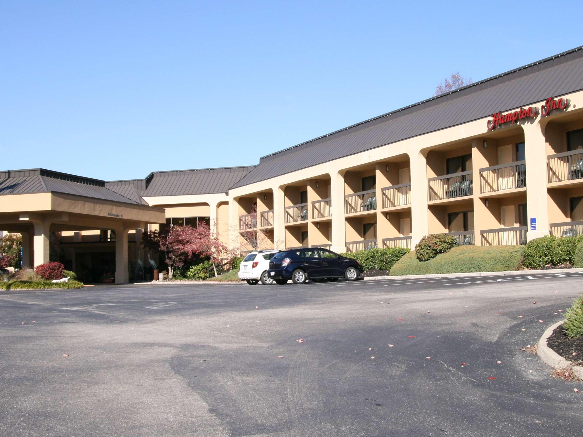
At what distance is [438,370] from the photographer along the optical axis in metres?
8.68

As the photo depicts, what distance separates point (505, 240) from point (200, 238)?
82.5 feet

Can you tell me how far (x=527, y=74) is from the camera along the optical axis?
31535 millimetres

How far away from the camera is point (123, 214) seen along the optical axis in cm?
4303

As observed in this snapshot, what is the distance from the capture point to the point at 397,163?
4005 centimetres

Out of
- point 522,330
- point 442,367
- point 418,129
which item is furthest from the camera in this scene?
point 418,129

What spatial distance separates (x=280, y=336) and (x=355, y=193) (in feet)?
100

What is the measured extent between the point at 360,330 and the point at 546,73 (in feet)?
73.4

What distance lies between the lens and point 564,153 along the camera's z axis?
1105 inches

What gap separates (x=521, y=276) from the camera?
78.2 feet

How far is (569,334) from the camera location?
32.5 ft

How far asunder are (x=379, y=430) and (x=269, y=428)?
102 cm

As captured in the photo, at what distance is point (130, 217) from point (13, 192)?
742 cm

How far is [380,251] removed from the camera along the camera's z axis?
37.0 metres

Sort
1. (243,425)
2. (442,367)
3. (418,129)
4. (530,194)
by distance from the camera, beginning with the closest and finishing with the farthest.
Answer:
(243,425) < (442,367) < (530,194) < (418,129)

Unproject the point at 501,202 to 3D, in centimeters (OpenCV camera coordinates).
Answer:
(1061, -80, 3297)

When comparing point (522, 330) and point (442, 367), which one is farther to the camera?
point (522, 330)

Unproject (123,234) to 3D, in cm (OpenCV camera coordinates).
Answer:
(-1156, 110, 4623)

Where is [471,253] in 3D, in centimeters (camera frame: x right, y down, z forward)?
(826, 159, 3002)

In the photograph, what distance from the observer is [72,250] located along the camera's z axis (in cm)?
5629

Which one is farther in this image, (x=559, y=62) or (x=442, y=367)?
(x=559, y=62)

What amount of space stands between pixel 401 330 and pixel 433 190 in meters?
24.6

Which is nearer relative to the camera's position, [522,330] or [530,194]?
[522,330]
